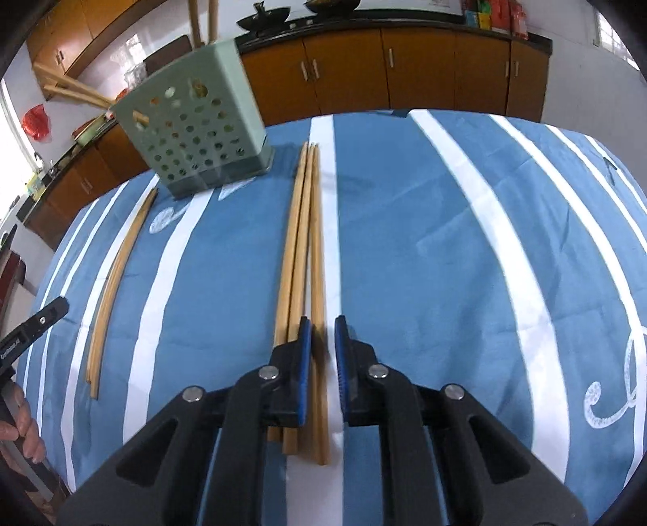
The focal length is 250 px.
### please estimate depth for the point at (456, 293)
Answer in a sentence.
From the viewpoint of this photo, the point at (456, 293) is 127 mm away.

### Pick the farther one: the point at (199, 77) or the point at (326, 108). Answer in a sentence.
Of the point at (199, 77) and the point at (326, 108), the one with the larger depth is the point at (326, 108).

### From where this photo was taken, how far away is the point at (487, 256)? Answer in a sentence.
The point at (487, 256) has a depth from the camera of 135 mm.

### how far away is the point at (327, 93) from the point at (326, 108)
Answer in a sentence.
The distance from the point at (326, 108) to the point at (327, 93) is 90 mm.

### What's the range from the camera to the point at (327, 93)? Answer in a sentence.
The z-distance from the camera to the point at (327, 93) is 1067 mm.

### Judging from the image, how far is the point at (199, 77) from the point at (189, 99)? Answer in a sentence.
The direct distance between the point at (199, 77) and the point at (189, 99) works out to 23 mm.

